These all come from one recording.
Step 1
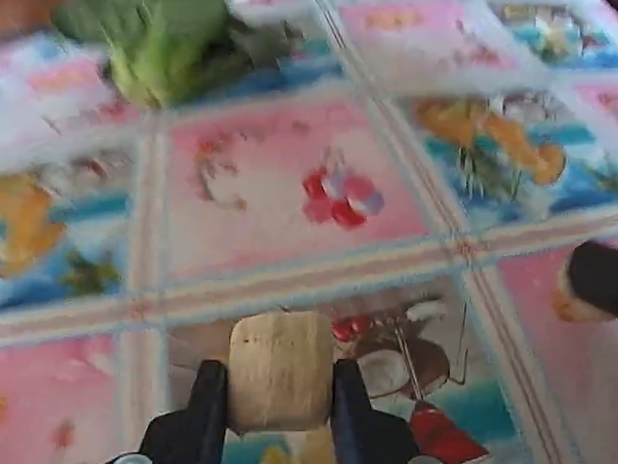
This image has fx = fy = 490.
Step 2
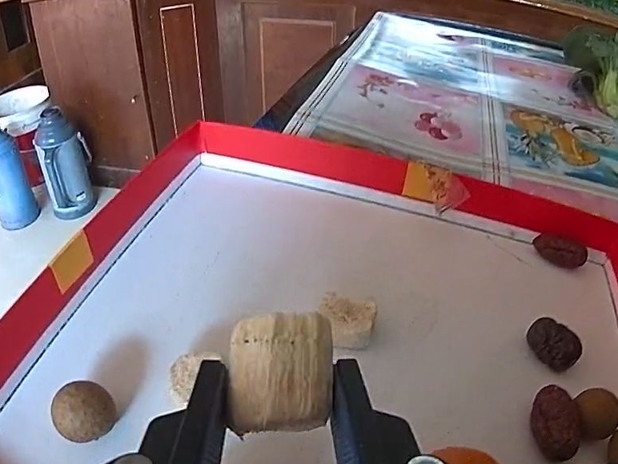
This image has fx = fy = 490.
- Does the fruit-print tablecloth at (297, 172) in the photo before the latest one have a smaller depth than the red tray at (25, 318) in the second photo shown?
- No.
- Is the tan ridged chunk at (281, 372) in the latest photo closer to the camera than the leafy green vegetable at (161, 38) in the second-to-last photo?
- Yes.
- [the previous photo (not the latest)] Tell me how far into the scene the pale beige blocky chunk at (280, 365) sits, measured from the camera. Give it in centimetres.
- ~10.8 cm.
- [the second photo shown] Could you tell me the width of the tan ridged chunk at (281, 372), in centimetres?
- ~2.3 cm.
